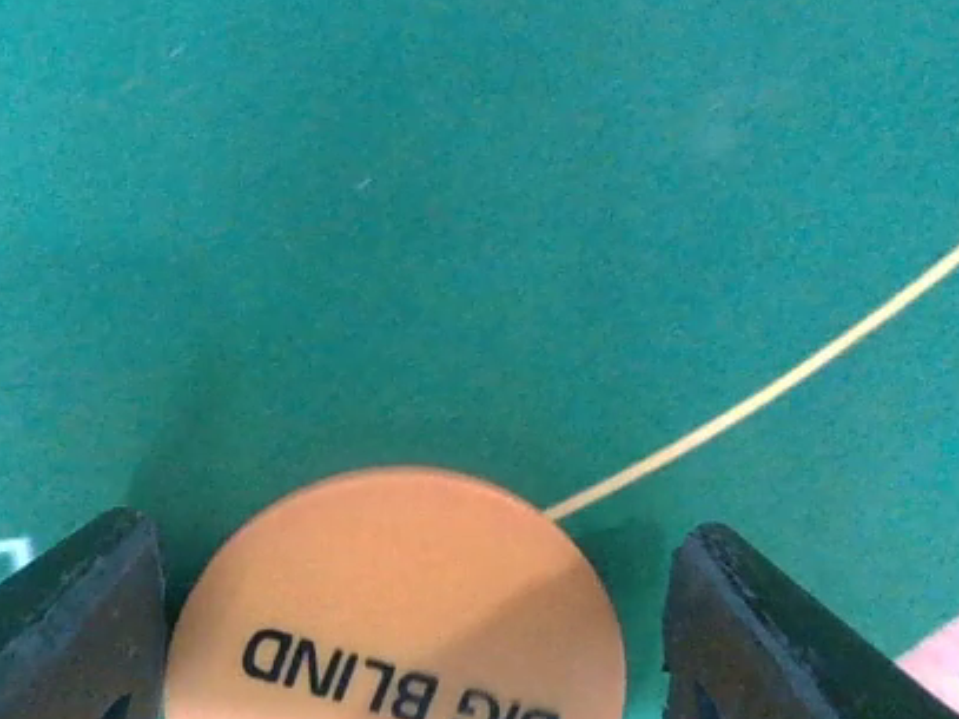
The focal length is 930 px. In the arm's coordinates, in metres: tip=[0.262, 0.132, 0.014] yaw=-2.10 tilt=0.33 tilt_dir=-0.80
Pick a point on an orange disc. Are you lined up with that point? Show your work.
Orange disc: at (397, 651)
Going straight down, the gripper lands at: (426, 570)
Offset right in the picture ≈ -0.003 m
Offset up in the picture ≈ -0.006 m
Picture right, in the arm's axes = (cos(yaw), sin(yaw)) = (cos(-2.10), sin(-2.10)) = (-0.505, -0.863)
Picture up, in the arm's axes = (-sin(yaw), cos(yaw)) = (0.863, -0.505)
Move = offset right · picture right + offset up · picture up = -0.003 · (-0.505, -0.863) + (-0.006) · (0.863, -0.505) = (-0.004, 0.006) m
New position = tip + move = (0.262, 0.132) + (-0.004, 0.006) = (0.258, 0.138) m
Distance to move = √((-0.004)² + 0.006²) = 0.007 m
Lined up (within 0.02 m)? 0.007 < 0.02, so yes
